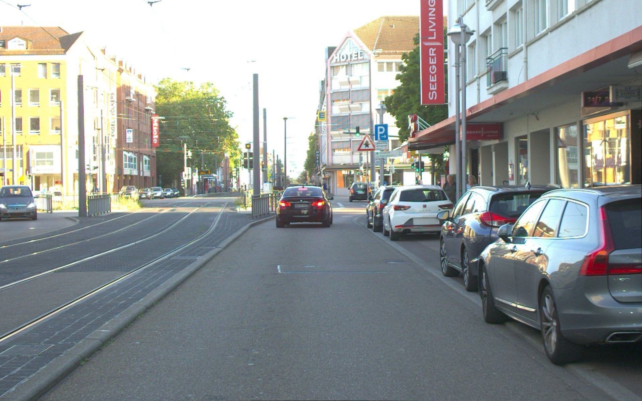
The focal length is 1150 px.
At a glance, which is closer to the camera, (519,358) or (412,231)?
(519,358)

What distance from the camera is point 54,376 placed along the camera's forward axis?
8691mm

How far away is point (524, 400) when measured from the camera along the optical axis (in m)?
8.22

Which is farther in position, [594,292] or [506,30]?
[506,30]

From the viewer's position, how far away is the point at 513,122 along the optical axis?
36036mm

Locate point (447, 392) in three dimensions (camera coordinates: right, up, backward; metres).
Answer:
(0.96, -1.45, -8.49)

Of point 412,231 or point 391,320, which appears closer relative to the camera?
point 391,320

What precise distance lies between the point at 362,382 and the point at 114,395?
191 centimetres

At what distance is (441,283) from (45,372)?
33.4ft

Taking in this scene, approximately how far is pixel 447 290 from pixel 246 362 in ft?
23.6

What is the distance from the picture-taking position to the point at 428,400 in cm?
819

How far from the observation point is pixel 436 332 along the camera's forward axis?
11976 millimetres

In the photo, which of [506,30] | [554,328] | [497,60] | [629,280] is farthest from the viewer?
[497,60]

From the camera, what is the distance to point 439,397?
326 inches

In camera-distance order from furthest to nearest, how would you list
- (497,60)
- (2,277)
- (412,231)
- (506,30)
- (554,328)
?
(497,60) > (506,30) > (412,231) > (2,277) > (554,328)

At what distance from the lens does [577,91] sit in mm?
24386

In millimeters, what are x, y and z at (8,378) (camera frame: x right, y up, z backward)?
(-2342, -1365, -8656)

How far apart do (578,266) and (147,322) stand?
18.1ft

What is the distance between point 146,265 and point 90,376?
460 inches

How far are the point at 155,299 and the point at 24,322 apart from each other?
2.60m

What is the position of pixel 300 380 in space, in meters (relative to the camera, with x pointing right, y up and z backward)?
(-0.14, -1.44, -9.03)

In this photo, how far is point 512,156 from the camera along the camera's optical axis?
126 ft

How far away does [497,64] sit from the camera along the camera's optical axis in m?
41.5
